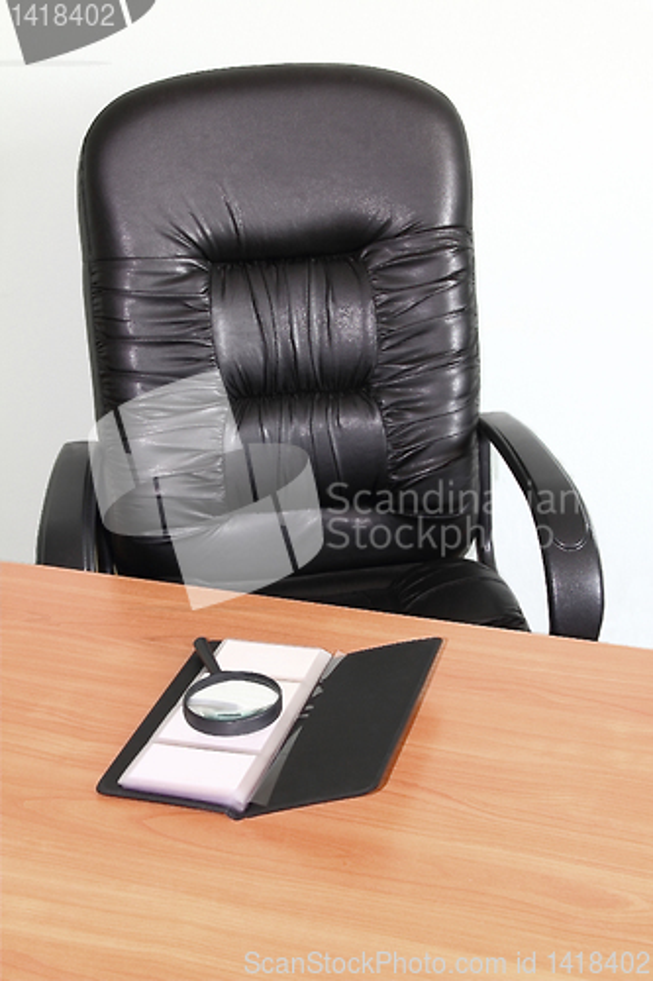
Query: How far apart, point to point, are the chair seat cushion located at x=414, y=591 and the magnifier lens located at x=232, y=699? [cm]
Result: Approximately 58 centimeters.
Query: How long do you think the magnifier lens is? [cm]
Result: Approximately 8 centimeters.
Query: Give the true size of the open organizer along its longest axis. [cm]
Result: Approximately 28 centimeters.
